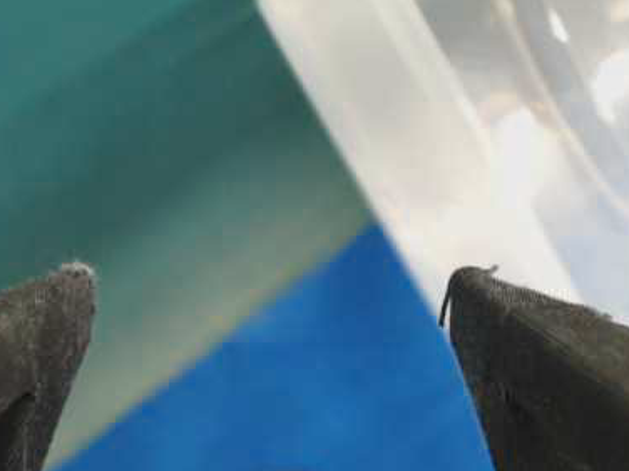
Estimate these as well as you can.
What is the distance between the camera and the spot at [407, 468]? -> 353 mm
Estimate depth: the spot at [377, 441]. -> 356 mm
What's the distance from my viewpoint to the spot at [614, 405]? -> 105 mm
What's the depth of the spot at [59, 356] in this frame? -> 149 mm
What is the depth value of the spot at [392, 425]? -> 359 mm
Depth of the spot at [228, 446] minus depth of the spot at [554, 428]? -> 224 mm
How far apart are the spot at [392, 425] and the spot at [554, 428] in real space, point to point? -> 239 mm
